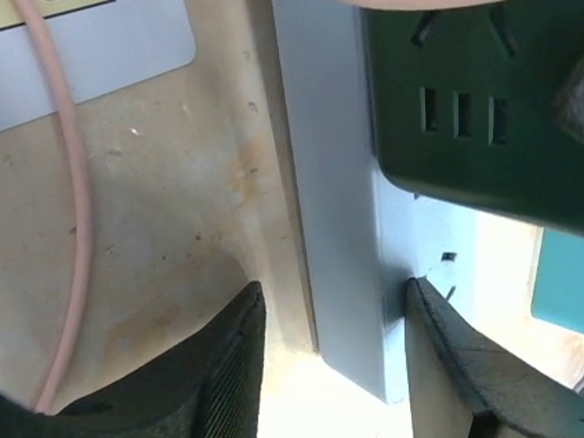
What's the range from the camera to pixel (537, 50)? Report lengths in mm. 85 millimeters
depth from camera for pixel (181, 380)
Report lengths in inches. 3.4 inches
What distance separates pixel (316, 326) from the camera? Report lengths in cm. 17.0 centimeters
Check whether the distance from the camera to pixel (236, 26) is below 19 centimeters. Yes
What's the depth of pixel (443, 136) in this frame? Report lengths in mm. 105 millimeters
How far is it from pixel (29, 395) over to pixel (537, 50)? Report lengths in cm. 11.2 centimeters
